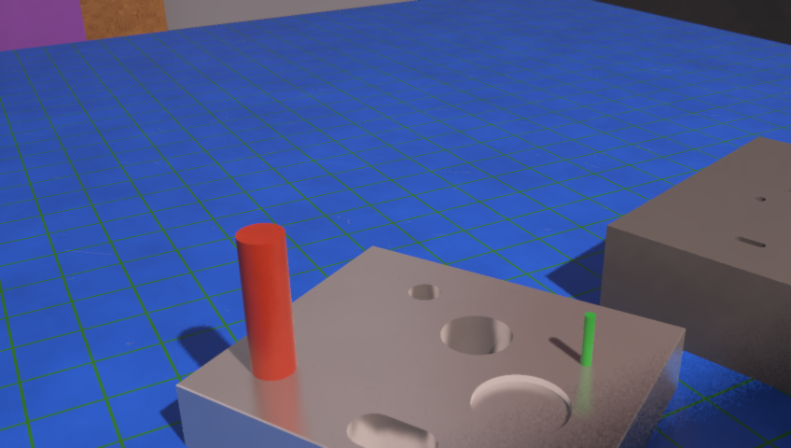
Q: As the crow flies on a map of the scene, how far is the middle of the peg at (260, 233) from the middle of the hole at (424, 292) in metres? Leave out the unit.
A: 0.08
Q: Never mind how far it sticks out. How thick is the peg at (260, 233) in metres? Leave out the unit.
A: 0.02
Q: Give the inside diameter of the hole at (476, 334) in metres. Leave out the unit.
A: 0.03
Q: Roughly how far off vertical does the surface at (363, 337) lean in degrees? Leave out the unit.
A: 90
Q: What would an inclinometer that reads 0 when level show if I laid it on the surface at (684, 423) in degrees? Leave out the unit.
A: 0
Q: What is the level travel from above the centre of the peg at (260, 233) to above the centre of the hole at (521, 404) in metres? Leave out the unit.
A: 0.10
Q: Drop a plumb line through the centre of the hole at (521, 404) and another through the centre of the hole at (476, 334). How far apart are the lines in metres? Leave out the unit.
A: 0.05
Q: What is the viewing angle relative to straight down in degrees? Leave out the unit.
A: 65
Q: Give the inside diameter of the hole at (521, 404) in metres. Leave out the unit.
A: 0.04
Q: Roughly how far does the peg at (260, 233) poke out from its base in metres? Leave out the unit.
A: 0.06
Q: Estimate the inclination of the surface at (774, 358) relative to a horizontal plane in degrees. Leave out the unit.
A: 90
